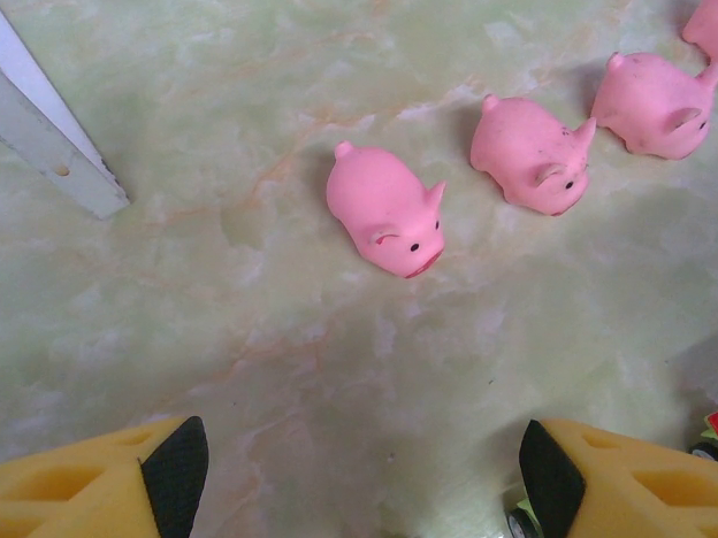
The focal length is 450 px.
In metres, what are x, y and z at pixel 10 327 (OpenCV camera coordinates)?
(-0.115, 0.019, 0.148)

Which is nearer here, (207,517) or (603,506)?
(603,506)

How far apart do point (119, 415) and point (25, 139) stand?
0.281 feet

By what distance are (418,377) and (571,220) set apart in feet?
0.287

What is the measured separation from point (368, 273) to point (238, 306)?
4.7 centimetres

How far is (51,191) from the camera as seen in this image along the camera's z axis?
0.531 feet

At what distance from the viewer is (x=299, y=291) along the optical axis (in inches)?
6.30

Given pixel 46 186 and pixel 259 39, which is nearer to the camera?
pixel 46 186

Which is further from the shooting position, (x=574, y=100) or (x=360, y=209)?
(x=574, y=100)

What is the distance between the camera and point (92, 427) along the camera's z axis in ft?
0.467

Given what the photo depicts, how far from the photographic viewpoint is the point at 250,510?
0.140 meters

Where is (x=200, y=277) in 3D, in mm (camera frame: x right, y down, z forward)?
(-55, 3, 158)

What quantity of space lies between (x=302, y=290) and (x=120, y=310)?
62 mm

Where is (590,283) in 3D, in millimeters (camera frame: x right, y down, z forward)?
(88, 6, 170)

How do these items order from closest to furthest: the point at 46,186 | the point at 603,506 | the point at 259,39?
1. the point at 603,506
2. the point at 46,186
3. the point at 259,39

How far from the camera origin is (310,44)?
0.619 ft

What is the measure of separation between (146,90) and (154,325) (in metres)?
0.094

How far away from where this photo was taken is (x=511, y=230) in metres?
0.174

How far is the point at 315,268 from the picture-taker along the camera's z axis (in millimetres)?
163

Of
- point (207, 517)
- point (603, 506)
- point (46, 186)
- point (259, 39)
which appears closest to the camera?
point (603, 506)

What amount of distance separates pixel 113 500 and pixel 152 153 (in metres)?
0.139

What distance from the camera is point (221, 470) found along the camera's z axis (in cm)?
14.2

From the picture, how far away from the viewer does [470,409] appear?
0.154 meters
